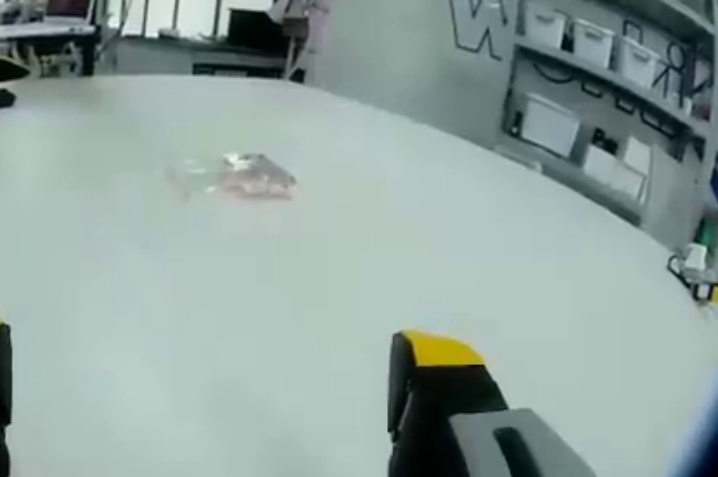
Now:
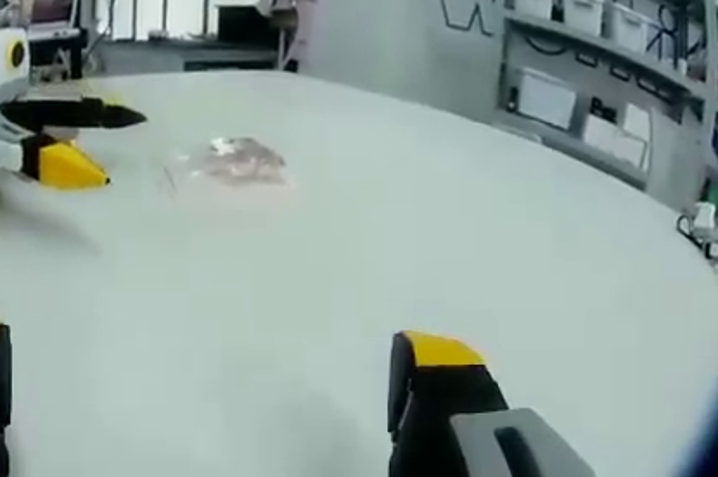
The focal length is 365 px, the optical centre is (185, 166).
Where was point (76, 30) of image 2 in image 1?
[92, 27]
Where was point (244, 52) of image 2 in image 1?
[253, 57]
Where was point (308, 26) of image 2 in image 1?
[318, 36]
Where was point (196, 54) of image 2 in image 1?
[205, 56]
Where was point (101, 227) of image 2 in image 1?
[116, 230]
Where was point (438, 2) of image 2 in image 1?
[449, 22]
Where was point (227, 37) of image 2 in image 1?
[236, 40]
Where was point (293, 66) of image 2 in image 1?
[300, 75]
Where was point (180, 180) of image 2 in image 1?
[192, 188]
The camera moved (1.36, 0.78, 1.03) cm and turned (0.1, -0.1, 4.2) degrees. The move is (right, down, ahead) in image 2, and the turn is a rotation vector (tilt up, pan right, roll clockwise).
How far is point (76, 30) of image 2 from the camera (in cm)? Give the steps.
In image 1: (92, 27)
Lens distortion: too large to triangulate
Depth by eye ≈ 80.9 cm
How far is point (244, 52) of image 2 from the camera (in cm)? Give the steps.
In image 1: (253, 57)
Lens distortion: small
Without the rotation = (253, 57) rotated by (-0.1, 0.1, -4.2) degrees = (245, 53)
Disparity in x = 245 - 244 = 1 px, too small to triangulate
Depth by eye ≈ 322.8 cm
